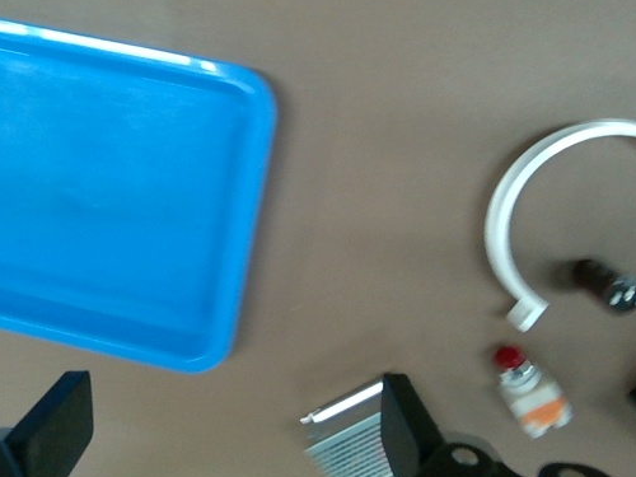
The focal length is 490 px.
A puck slides from the white curved clip horizontally toward the left border of the image. Will it go over the image's central vertical line?
(A) no
(B) yes
(B) yes
Where should a highlight box go to cover the white curved clip, left or right?
(A) left
(B) right
(B) right
